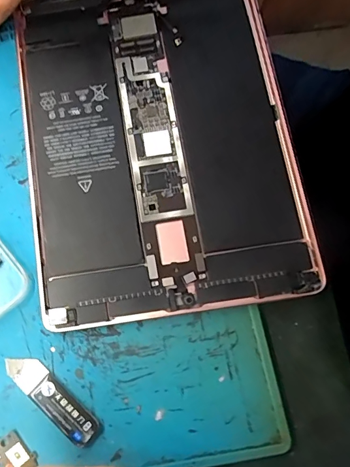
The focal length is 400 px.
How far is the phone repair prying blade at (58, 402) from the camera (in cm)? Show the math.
Opposite edges: (7, 358), (90, 443)
Physical size: about 7.1 cm
Size in pixels = sqrt((90 - 7)^2 + (443 - 358)^2) = 119 px
Depth = focal length * physical size / size in pixels = 400 * 7.1 / 119 = 23.9 cm
